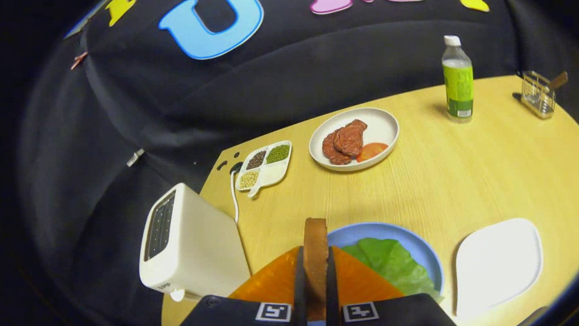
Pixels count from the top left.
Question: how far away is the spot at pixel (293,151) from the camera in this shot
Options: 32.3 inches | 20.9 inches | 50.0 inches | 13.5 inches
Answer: 20.9 inches

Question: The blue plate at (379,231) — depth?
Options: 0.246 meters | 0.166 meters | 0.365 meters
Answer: 0.246 meters

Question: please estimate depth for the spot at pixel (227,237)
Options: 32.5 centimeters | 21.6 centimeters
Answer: 32.5 centimeters

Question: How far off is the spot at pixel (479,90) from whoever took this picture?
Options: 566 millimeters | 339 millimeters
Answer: 339 millimeters

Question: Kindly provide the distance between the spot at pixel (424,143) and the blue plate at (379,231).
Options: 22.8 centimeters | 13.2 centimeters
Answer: 22.8 centimeters

